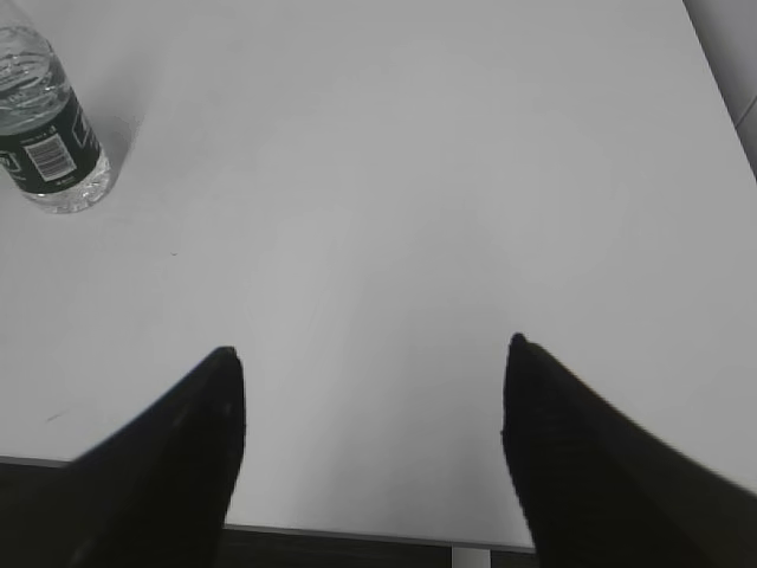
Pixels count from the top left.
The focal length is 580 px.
Question: What's the approach-axis offset to the bottle at column 47, row 136 from the fingertips? Use a full sentence.
Answer: Along where the gripper points, the separation between its tips and the bottle at column 47, row 136 is 263 millimeters.

Question: How far to the left or right of where the gripper is pointing is the bottle at column 47, row 136? Use a full sentence.
Answer: Seen from the wrist camera, the bottle at column 47, row 136 is offset from the fingertips by 195 millimeters left.

